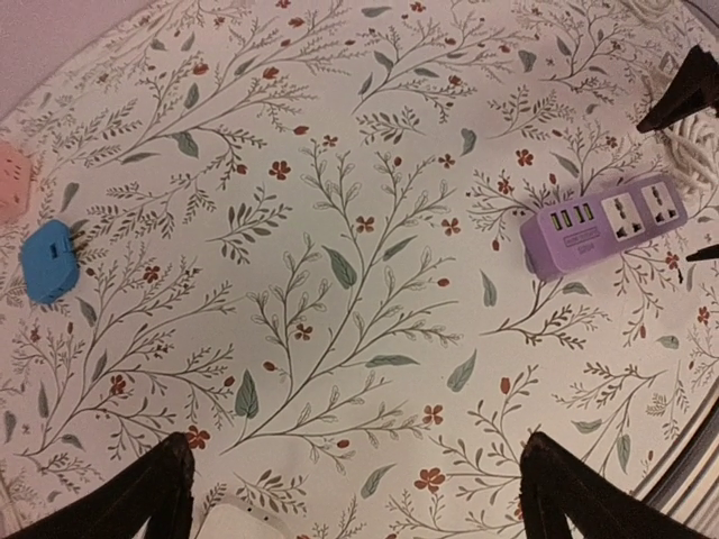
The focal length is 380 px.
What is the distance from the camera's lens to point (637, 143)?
0.961 ft

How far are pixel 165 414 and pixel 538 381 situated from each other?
0.878 feet

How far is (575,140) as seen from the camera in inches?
11.48

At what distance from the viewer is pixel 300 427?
0.779ft

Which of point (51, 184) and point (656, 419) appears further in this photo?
point (51, 184)

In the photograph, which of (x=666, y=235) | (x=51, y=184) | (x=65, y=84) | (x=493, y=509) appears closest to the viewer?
(x=493, y=509)

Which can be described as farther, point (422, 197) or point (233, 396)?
point (422, 197)

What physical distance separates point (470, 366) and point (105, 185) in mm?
334

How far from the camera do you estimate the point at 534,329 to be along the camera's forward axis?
0.251m

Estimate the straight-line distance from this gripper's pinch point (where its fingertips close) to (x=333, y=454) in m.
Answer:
0.159

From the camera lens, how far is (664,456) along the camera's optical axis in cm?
21.9

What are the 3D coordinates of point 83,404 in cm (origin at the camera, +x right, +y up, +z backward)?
(-21.7, -11.2, -23.9)

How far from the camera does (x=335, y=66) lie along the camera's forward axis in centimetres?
31.2

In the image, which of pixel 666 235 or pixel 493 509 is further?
pixel 666 235

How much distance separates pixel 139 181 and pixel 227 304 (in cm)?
13.9

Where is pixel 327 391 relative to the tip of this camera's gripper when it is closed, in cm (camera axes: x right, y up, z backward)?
(-1.9, -3.1, -15.1)

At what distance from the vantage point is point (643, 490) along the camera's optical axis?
213 mm

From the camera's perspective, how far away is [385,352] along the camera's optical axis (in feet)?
0.821

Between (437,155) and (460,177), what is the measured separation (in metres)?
0.025

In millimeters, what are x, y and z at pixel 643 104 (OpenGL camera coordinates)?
(308, 170, -306)

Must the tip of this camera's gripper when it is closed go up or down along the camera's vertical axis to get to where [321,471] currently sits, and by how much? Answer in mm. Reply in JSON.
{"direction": "down", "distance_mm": 85}

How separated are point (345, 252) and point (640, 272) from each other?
9.71 inches

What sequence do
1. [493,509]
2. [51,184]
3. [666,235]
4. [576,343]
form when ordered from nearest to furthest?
[493,509] → [576,343] → [666,235] → [51,184]

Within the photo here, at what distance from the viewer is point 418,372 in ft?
0.808

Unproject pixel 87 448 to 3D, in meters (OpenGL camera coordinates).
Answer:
(-0.214, -0.147, -0.230)

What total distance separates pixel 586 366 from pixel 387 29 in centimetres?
34.5

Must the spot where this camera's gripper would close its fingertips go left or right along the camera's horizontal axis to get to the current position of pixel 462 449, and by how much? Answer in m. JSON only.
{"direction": "right", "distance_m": 0.072}
